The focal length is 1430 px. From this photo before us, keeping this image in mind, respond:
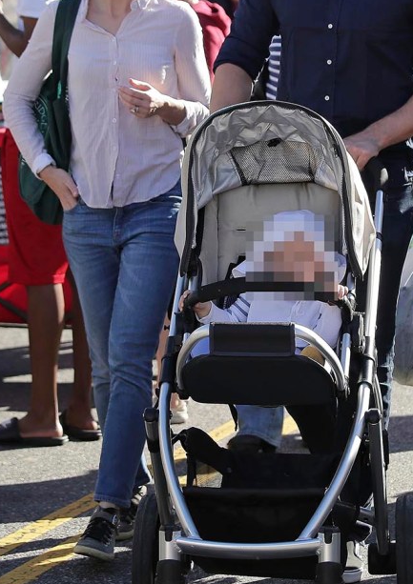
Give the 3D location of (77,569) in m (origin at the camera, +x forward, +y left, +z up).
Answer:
(4.83, 0.43, -0.93)

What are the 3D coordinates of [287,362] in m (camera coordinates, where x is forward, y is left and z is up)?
(3.82, -0.22, -0.19)

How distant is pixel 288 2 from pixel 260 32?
19 centimetres

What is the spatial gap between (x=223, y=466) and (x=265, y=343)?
1.74 ft

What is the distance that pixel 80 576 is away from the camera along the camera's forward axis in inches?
187

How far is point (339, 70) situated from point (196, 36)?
753 millimetres

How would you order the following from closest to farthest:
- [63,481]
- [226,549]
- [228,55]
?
[226,549] < [228,55] < [63,481]

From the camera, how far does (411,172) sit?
476 cm

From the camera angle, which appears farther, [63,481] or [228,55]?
[63,481]

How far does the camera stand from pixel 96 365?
16.8ft

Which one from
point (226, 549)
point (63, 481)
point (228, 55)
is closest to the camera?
point (226, 549)

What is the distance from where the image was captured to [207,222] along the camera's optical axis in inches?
171

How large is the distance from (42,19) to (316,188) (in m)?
1.42

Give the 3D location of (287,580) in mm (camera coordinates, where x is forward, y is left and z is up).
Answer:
(4665, -263, -935)

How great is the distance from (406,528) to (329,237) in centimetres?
87

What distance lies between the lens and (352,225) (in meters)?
4.01

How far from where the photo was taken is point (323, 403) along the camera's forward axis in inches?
155

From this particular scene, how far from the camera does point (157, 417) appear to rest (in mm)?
3999

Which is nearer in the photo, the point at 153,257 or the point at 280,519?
the point at 280,519

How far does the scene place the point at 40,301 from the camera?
6.44 m

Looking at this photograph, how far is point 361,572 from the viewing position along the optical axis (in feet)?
13.8

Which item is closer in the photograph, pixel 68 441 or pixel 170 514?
pixel 170 514

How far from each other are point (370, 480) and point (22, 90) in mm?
1961
